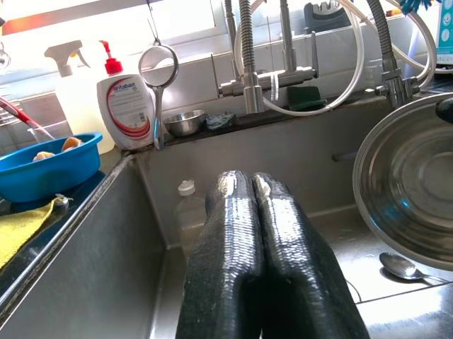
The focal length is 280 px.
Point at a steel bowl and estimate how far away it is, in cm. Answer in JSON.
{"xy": [186, 123], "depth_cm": 52.3}
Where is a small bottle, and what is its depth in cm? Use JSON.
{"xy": [124, 100], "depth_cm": 49.9}
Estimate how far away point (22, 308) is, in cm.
20.5
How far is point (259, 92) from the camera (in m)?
0.341
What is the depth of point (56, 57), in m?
0.501
